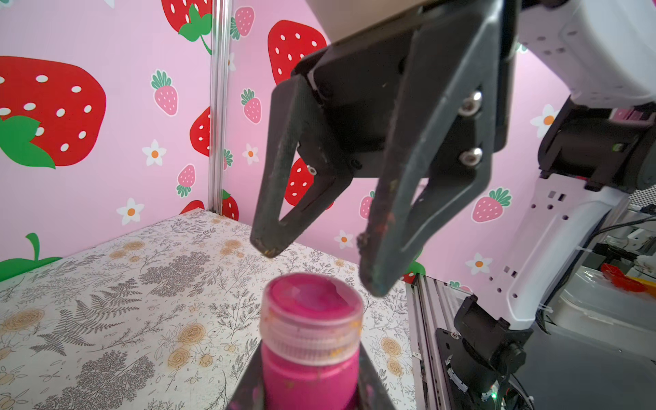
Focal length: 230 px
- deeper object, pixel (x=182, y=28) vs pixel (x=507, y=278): pixel (x=182, y=28)
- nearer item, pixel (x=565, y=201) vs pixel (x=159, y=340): pixel (x=565, y=201)
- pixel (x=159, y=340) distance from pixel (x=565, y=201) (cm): 60.9
